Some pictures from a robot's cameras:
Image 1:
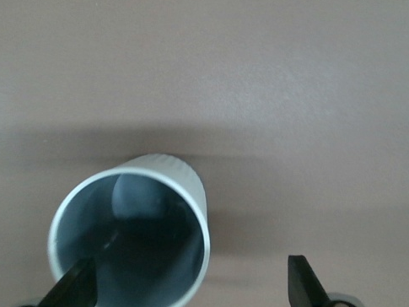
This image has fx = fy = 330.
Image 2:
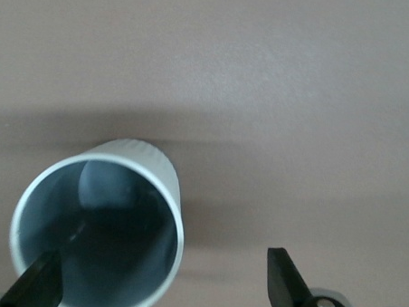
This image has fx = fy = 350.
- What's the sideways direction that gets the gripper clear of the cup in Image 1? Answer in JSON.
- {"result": "right"}
